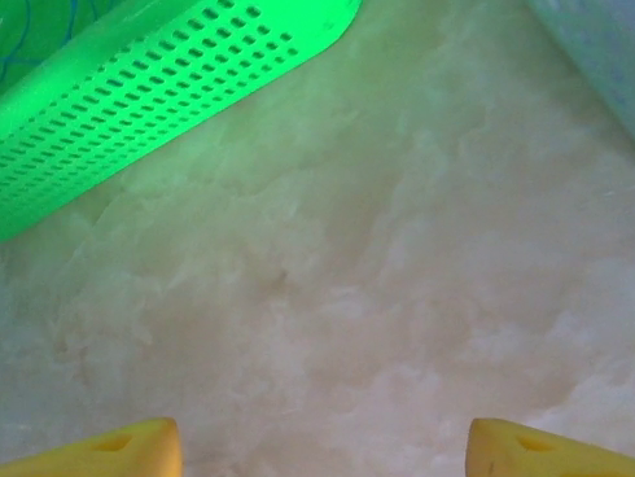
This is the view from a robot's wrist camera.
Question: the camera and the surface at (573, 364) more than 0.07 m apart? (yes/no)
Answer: yes

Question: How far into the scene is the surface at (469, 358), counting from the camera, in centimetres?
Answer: 17.8 cm

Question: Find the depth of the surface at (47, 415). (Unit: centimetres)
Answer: 28.6 cm

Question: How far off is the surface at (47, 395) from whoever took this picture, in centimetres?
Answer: 29.0 cm

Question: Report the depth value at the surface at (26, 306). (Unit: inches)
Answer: 12.6 in

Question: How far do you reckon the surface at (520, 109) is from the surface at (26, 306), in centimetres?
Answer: 30.4 cm

